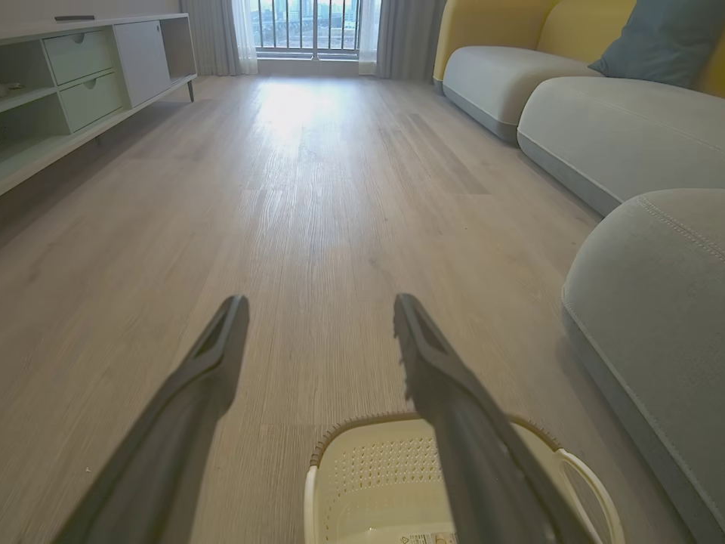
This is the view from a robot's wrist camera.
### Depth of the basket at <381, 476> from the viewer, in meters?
0.50 m

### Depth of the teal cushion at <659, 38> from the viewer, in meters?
1.47 m

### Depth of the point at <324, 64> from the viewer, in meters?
3.25 m

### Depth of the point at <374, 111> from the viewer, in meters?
2.30 m

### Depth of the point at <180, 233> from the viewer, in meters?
1.03 m

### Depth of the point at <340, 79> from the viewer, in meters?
3.13 m

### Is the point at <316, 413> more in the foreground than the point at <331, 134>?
yep

